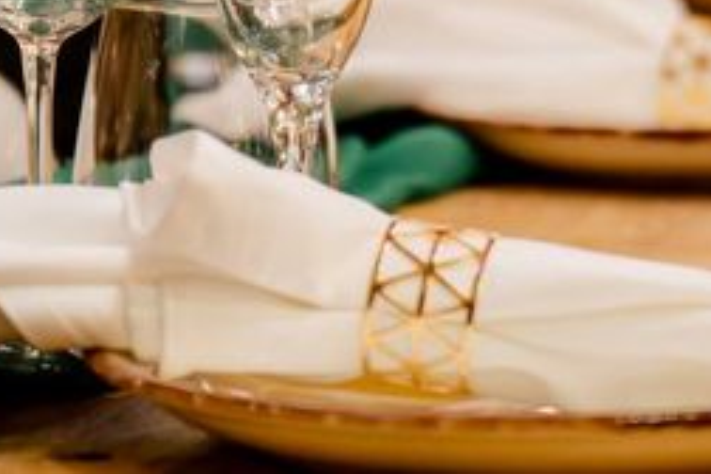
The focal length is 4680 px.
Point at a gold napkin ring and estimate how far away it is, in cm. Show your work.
Location: (424, 306)
Edges: (410, 385), (438, 227)
Apparent size = √((438 − 410)² + (385 − 227)²) = 160 px
Physical size ≈ 4.6 cm
Distance from the camera = focal length × physical size ÷ apparent size = 4680 × 4.6 ÷ 160 = 134.6 cm
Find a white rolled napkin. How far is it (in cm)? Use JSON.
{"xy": [323, 269], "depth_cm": 135.7}
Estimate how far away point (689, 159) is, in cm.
175.2
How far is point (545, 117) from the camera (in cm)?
177.8
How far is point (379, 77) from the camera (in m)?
1.81
